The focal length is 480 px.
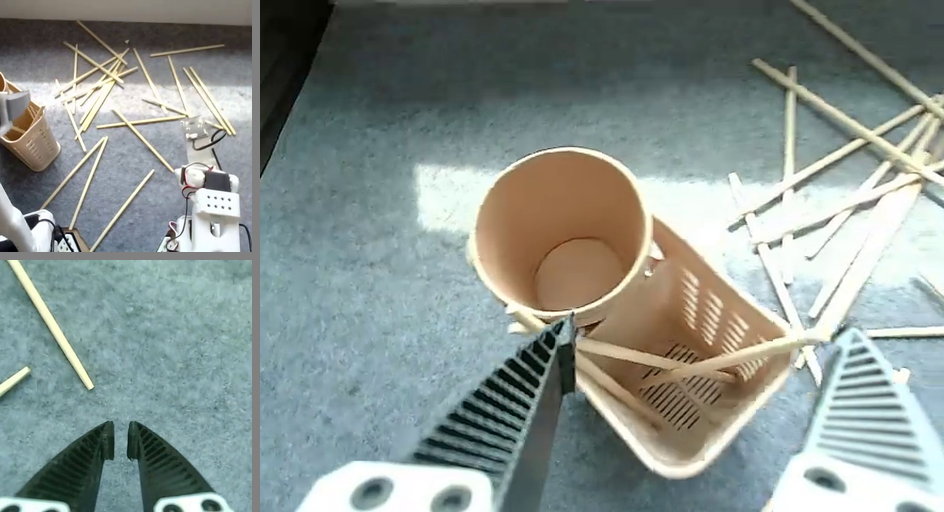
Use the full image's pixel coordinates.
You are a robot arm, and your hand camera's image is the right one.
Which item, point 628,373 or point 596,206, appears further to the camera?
point 628,373

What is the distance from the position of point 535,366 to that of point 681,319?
8.27 inches

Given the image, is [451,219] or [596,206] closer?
[596,206]

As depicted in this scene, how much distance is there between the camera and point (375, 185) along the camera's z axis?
0.449m

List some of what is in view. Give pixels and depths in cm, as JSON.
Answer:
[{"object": "cup", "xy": [560, 228], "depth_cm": 26.6}]

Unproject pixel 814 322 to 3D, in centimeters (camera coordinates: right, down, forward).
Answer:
(14.5, 4.6, 33.2)

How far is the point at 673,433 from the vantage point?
32.0cm

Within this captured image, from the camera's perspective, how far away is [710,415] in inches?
12.56

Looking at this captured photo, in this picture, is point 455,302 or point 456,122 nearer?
point 455,302

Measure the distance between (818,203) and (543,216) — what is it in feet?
0.739

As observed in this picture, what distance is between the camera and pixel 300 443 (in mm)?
372

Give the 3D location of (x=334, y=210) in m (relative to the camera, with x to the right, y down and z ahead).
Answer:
(-0.246, -0.041, 0.447)

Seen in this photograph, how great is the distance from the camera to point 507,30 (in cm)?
48.9

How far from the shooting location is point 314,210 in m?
0.452

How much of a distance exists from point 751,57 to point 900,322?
0.250 meters

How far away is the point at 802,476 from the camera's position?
7.3cm

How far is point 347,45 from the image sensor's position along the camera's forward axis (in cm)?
52.6

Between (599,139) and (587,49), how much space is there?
0.102 metres
